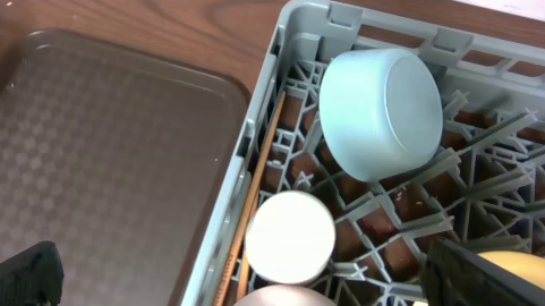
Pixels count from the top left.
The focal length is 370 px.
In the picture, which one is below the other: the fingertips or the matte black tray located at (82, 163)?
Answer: The fingertips.
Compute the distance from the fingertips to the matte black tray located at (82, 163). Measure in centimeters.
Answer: About 33.7 cm.
